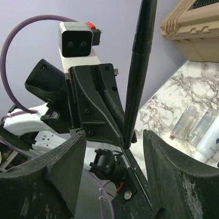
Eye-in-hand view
Relative to my fingers, the handle at column 137, row 68 is on my right.
Distance from the fingertips to the whitish bottle at column 216, row 137: 39.9 cm.
